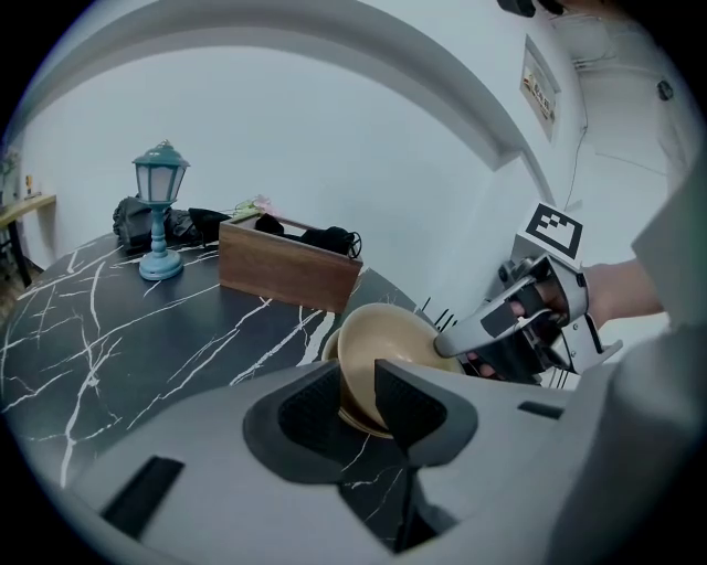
Seen from the camera, the wooden box at (291, 265) lies at a depth of 21.3 centimeters.
From the lens, the spot at pixel (356, 169) is about 49.7 centimeters away.
From the viewpoint of this photo, the spot at pixel (286, 363) is 15.8 centimeters away.
